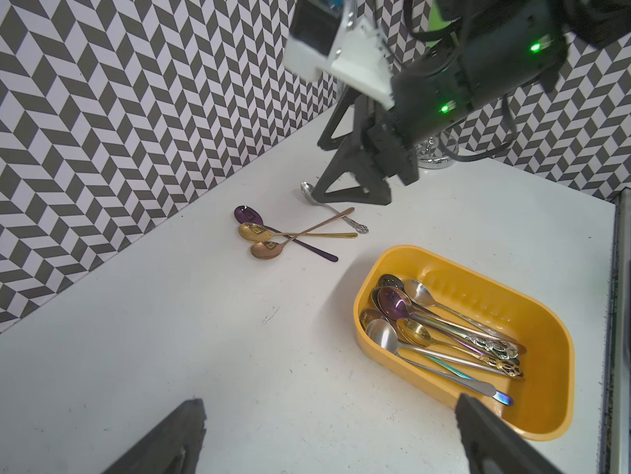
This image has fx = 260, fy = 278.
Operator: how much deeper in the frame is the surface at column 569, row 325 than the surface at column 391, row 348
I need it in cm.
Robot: about 5.0 cm
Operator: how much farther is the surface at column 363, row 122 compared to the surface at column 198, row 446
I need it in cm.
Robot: about 14.3 cm
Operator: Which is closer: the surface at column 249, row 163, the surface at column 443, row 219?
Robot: the surface at column 443, row 219
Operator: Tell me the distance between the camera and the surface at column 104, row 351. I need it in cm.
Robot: about 35.5 cm
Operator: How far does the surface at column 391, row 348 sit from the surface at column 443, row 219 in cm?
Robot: about 28.4 cm
